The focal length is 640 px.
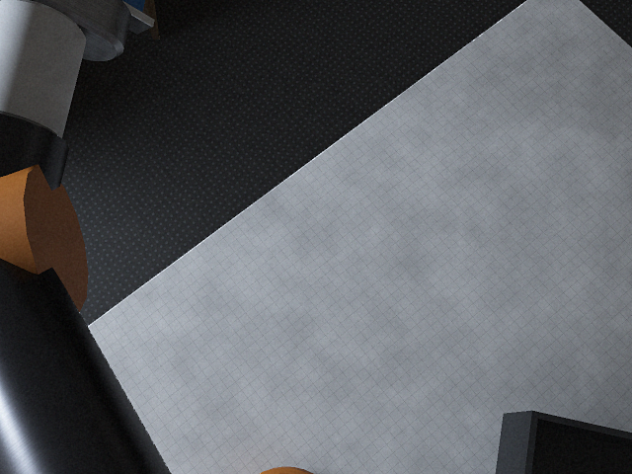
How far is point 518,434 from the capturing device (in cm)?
52.6

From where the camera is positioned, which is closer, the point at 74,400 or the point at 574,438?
the point at 74,400

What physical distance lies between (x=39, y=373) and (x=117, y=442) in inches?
1.73

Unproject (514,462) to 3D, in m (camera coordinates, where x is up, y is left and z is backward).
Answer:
(-0.184, -0.163, -0.521)

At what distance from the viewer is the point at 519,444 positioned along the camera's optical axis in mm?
518

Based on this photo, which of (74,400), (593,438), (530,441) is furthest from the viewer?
(593,438)

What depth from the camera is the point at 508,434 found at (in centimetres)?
55.9

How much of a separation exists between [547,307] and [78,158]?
1.08 metres

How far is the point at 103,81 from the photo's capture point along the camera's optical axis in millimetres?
1423

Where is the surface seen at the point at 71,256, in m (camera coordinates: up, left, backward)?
(-0.011, 0.134, -0.349)

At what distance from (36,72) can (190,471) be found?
0.39 m

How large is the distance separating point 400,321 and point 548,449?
0.571ft

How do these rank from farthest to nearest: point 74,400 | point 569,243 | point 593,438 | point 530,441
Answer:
point 569,243, point 593,438, point 530,441, point 74,400

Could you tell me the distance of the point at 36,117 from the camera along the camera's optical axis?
33.4cm

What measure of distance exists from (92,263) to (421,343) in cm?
88.9

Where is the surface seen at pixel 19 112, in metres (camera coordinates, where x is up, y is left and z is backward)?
(0.064, 0.153, -0.328)

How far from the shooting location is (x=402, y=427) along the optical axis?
1.927 feet

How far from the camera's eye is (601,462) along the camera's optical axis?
0.57 meters

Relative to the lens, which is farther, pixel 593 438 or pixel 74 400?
pixel 593 438

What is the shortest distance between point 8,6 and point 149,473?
25.4cm

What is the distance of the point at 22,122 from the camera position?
12.75 inches

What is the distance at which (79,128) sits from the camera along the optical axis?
139.0cm
